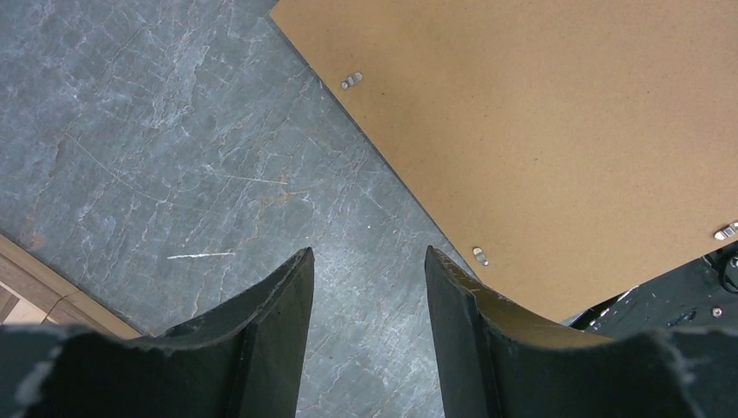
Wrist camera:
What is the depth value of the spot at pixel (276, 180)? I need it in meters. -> 0.376 m
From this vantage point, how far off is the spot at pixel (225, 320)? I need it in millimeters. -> 81 mm
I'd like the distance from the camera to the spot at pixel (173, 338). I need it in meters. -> 0.068 m
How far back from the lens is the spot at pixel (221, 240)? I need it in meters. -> 0.381 m
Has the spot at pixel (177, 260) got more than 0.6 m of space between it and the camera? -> No
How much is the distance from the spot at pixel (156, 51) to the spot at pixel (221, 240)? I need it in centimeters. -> 19.4 cm
